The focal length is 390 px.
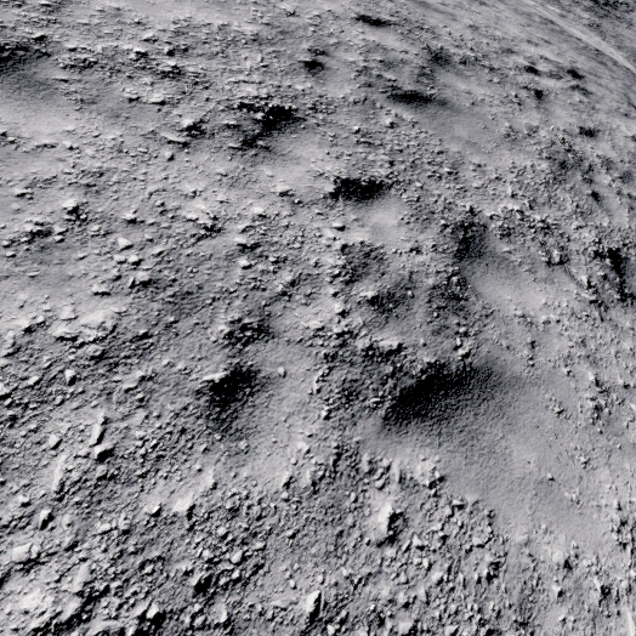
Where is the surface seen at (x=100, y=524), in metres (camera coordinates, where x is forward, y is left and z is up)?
(1.56, 0.93, -0.88)

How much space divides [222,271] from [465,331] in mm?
1888

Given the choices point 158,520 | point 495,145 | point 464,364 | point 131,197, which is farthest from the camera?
point 495,145

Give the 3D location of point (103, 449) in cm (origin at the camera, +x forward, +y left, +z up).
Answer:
(172, 100, -61)

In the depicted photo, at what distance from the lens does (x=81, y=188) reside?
98.5 inches

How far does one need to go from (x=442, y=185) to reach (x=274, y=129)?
1.81m

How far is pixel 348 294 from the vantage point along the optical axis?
2831 mm

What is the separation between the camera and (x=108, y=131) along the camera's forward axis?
288cm

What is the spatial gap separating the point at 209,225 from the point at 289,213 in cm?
67

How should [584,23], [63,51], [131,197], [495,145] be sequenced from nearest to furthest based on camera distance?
[131,197], [63,51], [495,145], [584,23]

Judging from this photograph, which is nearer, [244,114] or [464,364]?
[464,364]

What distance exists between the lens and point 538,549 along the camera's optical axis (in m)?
2.27

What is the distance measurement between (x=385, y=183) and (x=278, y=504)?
3.04 metres

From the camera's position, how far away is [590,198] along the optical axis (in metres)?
5.49

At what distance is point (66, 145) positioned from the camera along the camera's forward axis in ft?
8.76

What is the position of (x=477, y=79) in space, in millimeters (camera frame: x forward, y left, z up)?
(6463, -2468, 3698)

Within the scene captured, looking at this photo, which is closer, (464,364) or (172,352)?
(172,352)

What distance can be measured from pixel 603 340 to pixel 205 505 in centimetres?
376

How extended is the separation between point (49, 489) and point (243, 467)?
2.77 ft

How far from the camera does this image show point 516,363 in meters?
3.09

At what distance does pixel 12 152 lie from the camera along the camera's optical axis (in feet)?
8.13

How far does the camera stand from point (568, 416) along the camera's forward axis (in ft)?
9.77

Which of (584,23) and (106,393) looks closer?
(106,393)
